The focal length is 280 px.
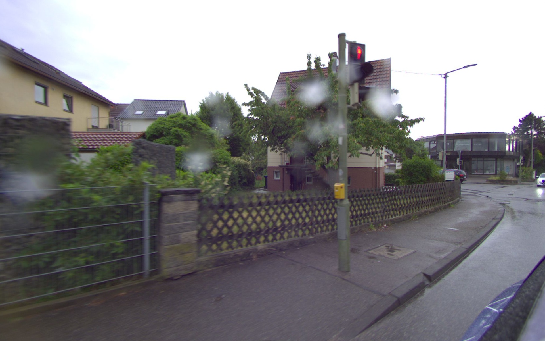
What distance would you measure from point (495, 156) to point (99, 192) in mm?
60569

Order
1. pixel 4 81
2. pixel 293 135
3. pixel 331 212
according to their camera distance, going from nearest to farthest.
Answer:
1. pixel 331 212
2. pixel 293 135
3. pixel 4 81

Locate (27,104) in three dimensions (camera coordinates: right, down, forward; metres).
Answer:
(-14.70, -3.67, 17.12)

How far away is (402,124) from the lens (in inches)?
446

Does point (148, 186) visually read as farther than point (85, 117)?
No

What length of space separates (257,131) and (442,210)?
324 inches

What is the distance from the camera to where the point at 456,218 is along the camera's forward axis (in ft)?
26.2

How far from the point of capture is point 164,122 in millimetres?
15605

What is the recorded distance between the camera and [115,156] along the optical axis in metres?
3.47

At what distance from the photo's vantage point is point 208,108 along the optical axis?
86.2 ft

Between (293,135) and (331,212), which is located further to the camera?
(293,135)

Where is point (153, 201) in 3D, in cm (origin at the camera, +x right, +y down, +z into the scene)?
(-144, 42, 352)

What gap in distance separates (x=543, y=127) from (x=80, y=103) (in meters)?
75.4

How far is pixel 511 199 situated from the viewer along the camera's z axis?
602 inches

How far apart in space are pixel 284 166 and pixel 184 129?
256 inches

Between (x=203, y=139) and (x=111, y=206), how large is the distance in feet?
42.8

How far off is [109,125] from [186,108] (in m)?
15.4

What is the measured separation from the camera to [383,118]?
35.1ft

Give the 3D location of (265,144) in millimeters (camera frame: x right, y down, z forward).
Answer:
(-163, -1113, 14157)

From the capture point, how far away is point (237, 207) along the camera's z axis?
10175 mm

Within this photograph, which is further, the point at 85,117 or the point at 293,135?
the point at 85,117

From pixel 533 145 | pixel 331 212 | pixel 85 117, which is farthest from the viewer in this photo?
pixel 533 145

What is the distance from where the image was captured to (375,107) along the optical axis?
479 inches
